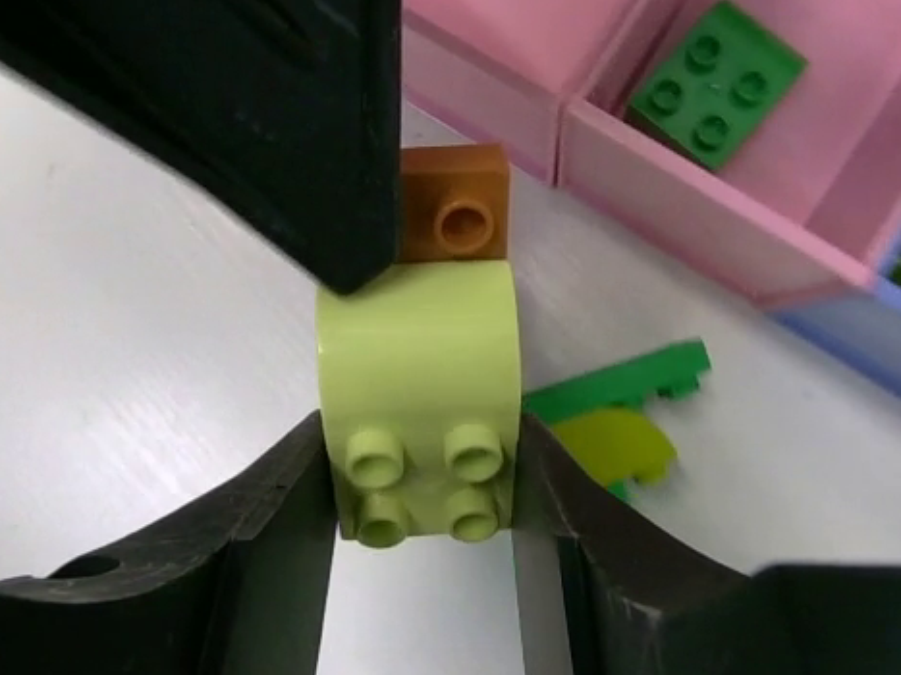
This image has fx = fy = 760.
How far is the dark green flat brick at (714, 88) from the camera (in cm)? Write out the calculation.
Real span: about 3.1 cm
Opposite edges: (671, 52), (757, 124)
Span in the image = sqrt((757 - 671)^2 + (124 - 52)^2) = 112 px
Distance from the camera = focal length * real span / span in the image = 760 * 3.1 / 112 = 21.0 cm
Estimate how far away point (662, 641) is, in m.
0.045
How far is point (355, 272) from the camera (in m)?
0.114
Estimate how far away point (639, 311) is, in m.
0.232
